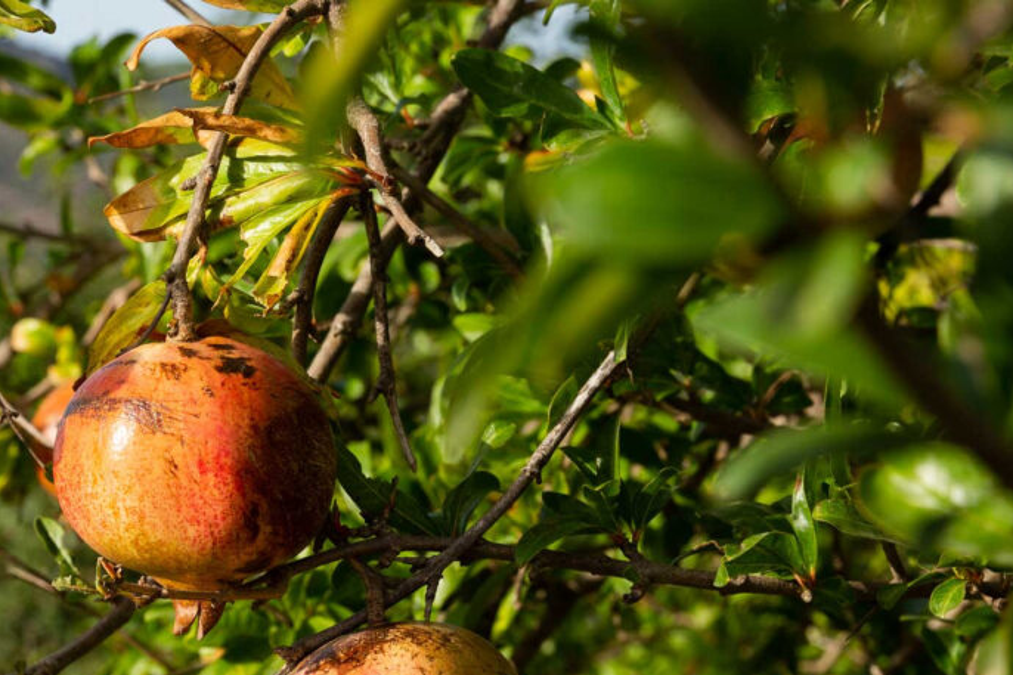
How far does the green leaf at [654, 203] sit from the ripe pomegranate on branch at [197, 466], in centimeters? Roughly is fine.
23 centimeters
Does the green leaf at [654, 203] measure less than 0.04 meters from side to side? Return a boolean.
True
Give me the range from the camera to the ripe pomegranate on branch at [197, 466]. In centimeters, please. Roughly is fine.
51 centimeters
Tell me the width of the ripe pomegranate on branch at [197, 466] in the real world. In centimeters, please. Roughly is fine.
8 centimeters
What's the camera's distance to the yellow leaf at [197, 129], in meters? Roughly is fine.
0.56 meters
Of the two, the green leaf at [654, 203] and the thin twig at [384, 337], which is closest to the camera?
The green leaf
